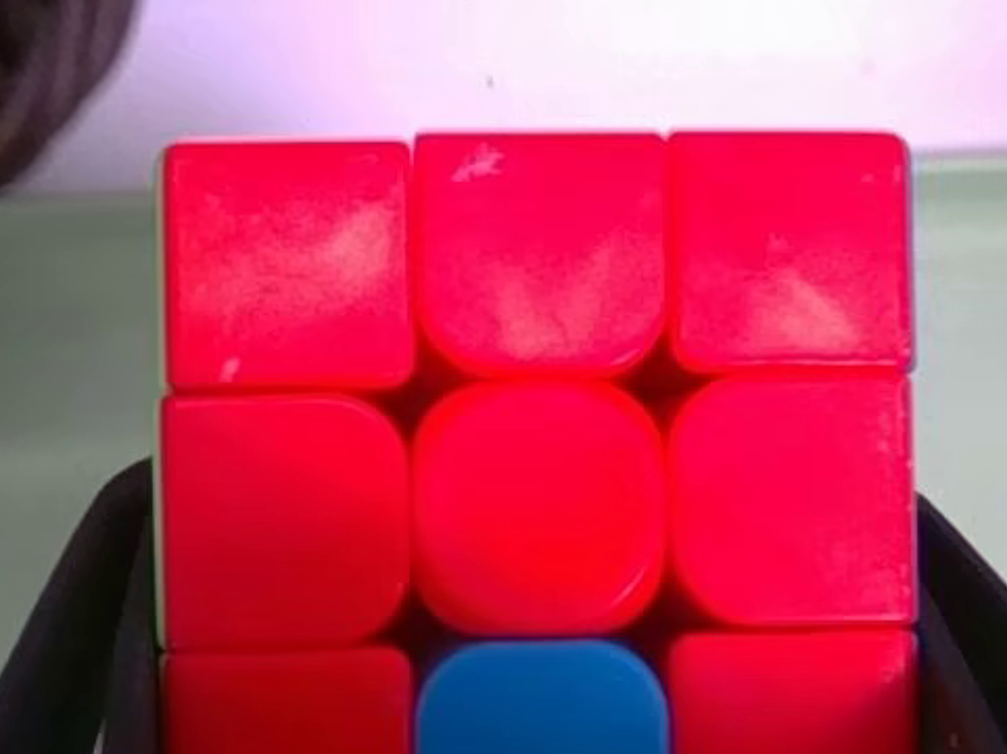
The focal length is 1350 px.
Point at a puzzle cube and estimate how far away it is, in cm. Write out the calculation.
Position in the image: (535, 508)
Endpoints: (162, 519), (912, 508)
Apparent size = √((912 - 162)² + (519 - 508)²) = 750 px
Actual size ≈ 5.9 cm
Depth = focal length · actual size / apparent size = 1350 · 5.9 / 750 = 10.6 cm
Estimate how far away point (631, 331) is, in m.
0.107
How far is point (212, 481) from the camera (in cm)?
10.6
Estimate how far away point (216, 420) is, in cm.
10.6
